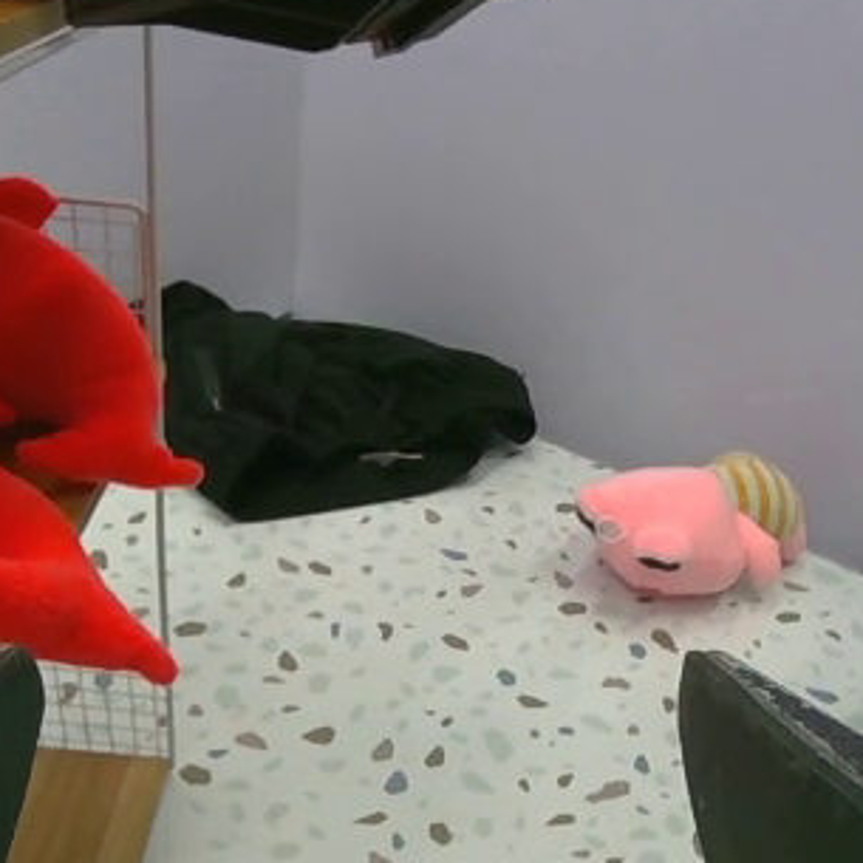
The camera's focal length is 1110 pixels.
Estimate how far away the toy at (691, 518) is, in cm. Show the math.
True size: about 9.3 cm
Endpoints: (682, 468), (706, 596)
Apparent size = sqrt((706 - 682)^2 + (596 - 468)^2) = 130 px
Depth = focal length * true size / apparent size = 1110 * 9.3 / 130 = 79.4 cm
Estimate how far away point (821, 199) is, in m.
0.83
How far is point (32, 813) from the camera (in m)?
0.57
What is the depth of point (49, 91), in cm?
88.4
